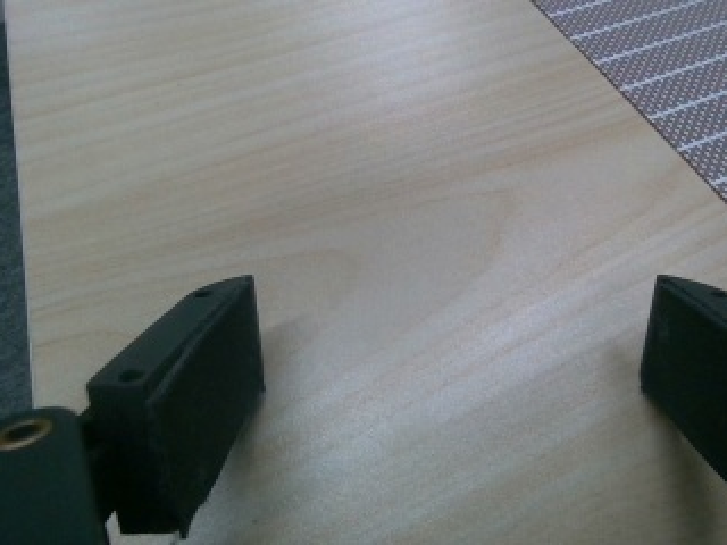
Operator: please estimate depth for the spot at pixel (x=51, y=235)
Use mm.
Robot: 126 millimeters
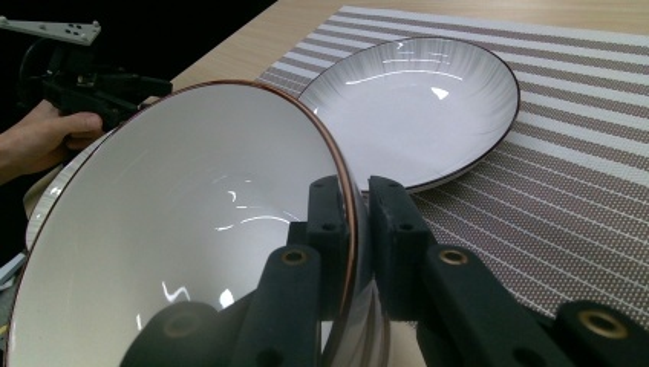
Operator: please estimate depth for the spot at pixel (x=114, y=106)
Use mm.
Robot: 375 millimeters
